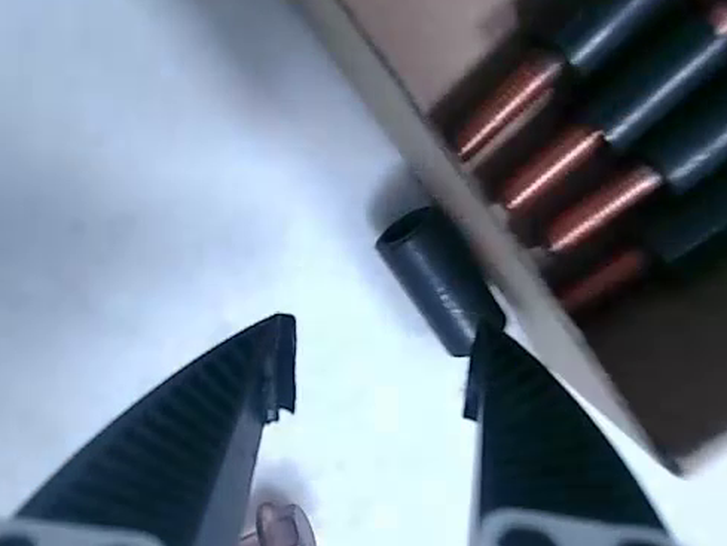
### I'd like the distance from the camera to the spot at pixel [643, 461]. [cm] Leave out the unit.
19.8

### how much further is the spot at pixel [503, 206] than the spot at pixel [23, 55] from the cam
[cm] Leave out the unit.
2.7

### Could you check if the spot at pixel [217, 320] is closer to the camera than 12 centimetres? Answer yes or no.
No.

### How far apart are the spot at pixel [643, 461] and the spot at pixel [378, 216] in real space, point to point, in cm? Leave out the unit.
10.8

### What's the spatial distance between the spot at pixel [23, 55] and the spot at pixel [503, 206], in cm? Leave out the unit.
11.6

